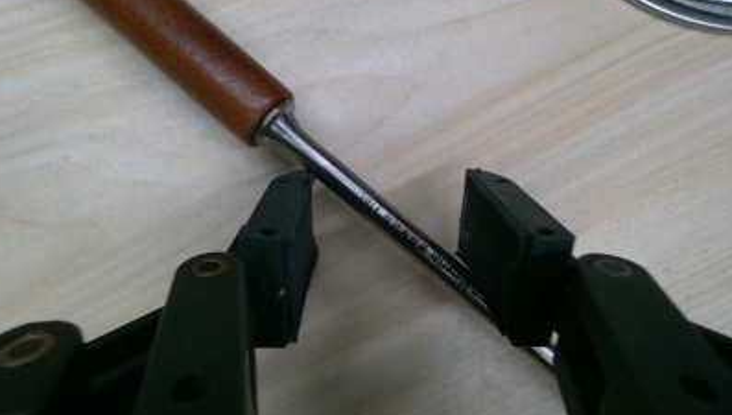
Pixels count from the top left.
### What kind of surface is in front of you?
A light wood-grain surface.

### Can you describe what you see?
A utensil or tool with a brown handle and a shiny metal shaft lies diagonally on a pale surface between two open gripper fingers, with part of a round-edged metal item in the top right corner.

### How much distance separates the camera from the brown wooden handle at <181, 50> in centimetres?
9.8 centimeters

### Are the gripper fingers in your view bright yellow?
No, they're black.

